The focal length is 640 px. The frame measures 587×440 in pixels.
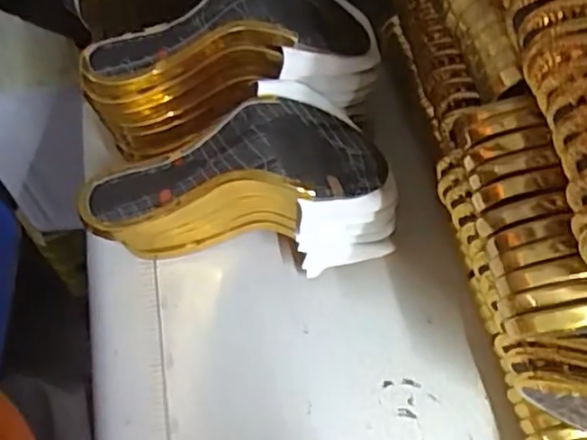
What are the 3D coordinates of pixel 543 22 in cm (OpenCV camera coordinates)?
(12.7, -10.0, 32.8)

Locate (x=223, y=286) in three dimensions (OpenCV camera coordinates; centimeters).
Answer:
(-5.8, 5.5, 52.9)

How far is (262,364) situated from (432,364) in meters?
0.133

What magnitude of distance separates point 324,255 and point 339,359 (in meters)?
0.083

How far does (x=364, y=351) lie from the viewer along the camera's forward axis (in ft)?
1.653

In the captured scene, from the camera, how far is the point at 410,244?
1.754ft

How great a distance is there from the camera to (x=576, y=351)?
0.372 m

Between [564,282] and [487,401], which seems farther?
[487,401]

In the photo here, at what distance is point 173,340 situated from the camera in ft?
1.666

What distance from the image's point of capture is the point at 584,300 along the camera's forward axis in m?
0.328

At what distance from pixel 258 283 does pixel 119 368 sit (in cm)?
13.1

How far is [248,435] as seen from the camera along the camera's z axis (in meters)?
0.480

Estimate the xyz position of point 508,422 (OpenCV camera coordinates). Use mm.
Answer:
(159, 150, 475)

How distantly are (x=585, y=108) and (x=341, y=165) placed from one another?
0.634 feet

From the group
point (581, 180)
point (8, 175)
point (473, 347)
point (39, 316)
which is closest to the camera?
point (581, 180)

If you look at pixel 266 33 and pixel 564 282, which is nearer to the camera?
pixel 564 282

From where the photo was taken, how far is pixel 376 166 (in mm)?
478

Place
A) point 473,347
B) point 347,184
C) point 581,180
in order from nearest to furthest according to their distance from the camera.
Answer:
point 581,180 < point 347,184 < point 473,347

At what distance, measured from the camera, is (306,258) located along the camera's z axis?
50.0cm

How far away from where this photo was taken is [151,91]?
49.1cm

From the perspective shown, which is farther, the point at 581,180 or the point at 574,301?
the point at 574,301

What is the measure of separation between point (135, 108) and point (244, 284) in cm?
16.6

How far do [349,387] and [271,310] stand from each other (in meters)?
0.086
